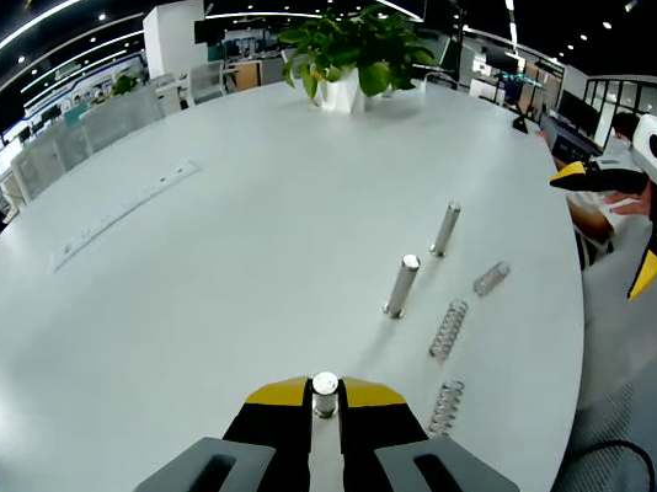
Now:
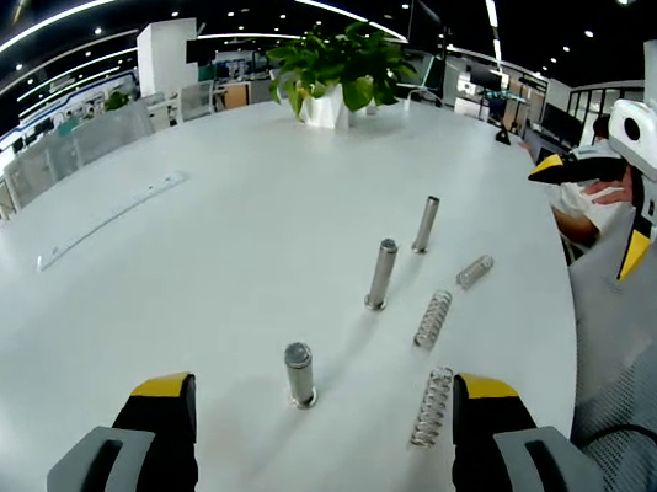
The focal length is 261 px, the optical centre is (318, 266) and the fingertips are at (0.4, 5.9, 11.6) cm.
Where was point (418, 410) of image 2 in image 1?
[430, 421]
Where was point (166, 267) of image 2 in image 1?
[182, 270]
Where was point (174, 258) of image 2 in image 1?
[189, 261]
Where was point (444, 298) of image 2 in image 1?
[460, 308]
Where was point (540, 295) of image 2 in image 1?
[552, 306]
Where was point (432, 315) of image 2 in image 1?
[448, 327]
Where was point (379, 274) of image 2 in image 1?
[399, 288]
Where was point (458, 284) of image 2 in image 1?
[474, 292]
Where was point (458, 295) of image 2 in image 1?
[473, 304]
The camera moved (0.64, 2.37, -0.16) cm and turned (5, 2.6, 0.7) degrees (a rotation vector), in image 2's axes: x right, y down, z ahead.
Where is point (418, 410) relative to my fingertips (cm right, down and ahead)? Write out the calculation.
Match in image 1: (430, 421)
Lens distortion: too large to triangulate
Estimated depth ≈ 13.4 cm
Right of the camera ≈ 6.2 cm
Down from the camera ≈ 8.8 cm
Offset = (right, down, depth) - fingertips = (6.2, 8.8, 13.4) - (0.4, 5.9, 11.6) = (5.8, 2.9, 1.8) cm
Would the fingertips close on that exact spot? no
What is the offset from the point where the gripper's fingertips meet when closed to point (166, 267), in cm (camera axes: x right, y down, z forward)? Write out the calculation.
Match in image 1: (182, 270)
Lens distortion: noticeable, but triangulation still works here
Without the rotation = (182, 270) rotated by (-5, -2.6, -0.7) degrees = (166, 295)
Shift in y = 295 - 267 = 28 px
Pixels from centre = 295 - 266 = 29 px
Depth = (focal length × move down - pixels from centre × move ahead) / shift = (261 × 2.37 - 29 × (-0.16)) / 28 = (618.57 - (-4.64)) / 28 = 623.21 / 28 = 22.3 cm
Right of the camera ≈ -14.7 cm
Down from the camera ≈ 0.1 cm
Offset = (right, down, depth) - fingertips = (-14.7, 0.1, 22.3) - (0.4, 5.9, 11.6) = (-15.1, -5.8, 10.7) cm
Would the fingertips close on that exact spot? no
